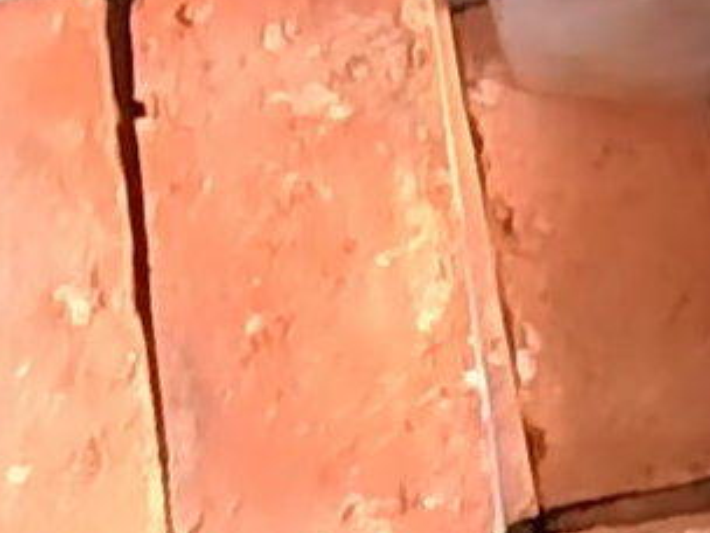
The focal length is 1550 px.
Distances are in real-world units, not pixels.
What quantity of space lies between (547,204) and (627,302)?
0.05m

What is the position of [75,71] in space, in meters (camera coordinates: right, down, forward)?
(-0.087, -0.061, 0.492)

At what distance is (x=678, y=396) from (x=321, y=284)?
153 mm

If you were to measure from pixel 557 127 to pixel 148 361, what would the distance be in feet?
0.59

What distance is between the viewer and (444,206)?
0.47 meters

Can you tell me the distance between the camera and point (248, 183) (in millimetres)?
480

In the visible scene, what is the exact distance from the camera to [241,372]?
47.4 centimetres

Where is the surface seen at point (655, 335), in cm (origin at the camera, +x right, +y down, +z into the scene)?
(10.8, 2.5, 55.5)

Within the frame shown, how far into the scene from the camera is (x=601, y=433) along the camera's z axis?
0.55 m

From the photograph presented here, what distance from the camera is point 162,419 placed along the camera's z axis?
47.6 cm

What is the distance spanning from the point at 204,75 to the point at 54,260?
7.3 centimetres

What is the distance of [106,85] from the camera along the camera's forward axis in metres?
0.49

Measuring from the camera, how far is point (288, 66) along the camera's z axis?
1.582 feet

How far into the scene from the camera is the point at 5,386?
1.571 ft

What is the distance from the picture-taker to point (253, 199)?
479 millimetres

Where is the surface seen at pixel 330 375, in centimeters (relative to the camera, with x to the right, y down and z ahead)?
(-0.7, 3.2, 47.0)

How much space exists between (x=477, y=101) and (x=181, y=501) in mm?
187

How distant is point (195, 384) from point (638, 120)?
0.20m
